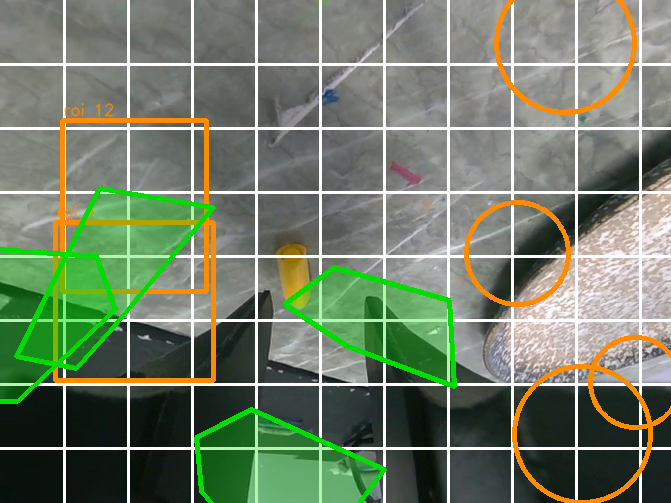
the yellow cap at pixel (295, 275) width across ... 1.3 centimeters
